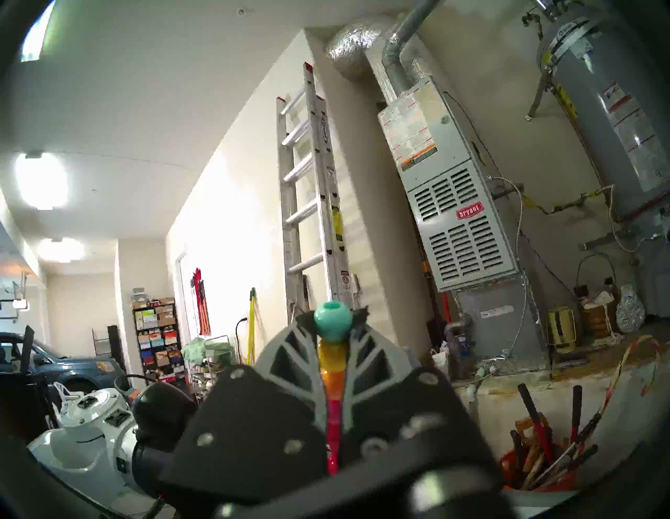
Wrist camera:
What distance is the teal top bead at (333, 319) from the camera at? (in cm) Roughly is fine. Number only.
10
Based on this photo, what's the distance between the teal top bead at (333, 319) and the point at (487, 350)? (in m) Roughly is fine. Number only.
1.38
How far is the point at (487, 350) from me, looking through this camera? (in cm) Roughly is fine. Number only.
116
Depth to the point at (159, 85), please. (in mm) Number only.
1830
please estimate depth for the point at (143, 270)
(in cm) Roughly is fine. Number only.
419
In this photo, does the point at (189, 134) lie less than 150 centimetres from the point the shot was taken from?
No.
